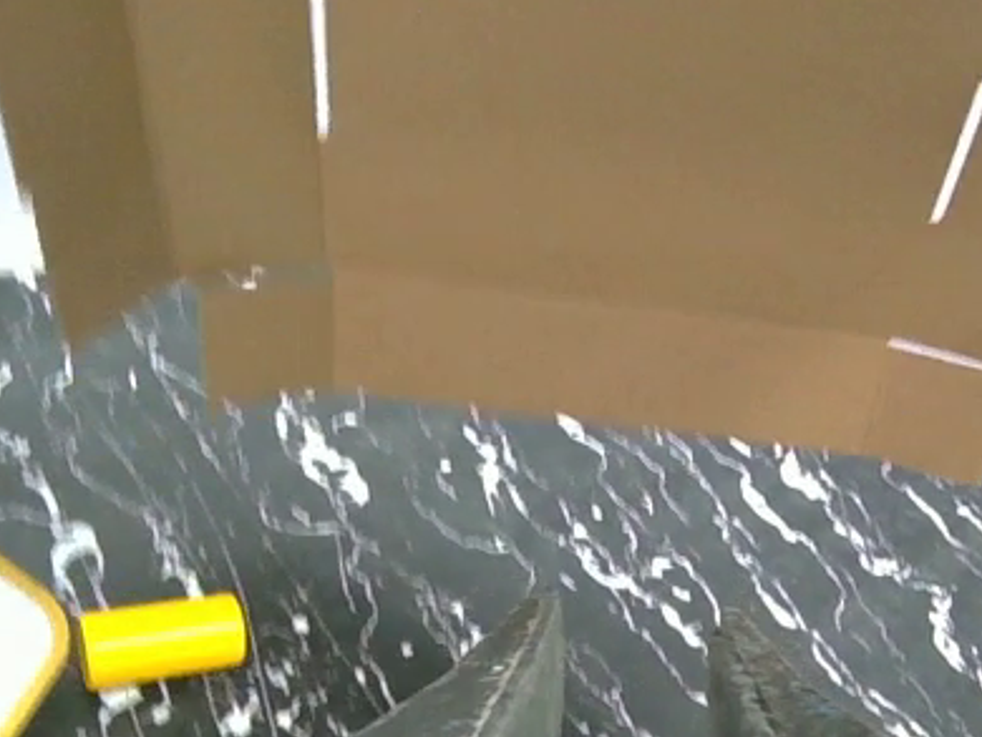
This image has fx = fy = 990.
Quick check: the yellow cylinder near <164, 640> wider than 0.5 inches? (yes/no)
yes

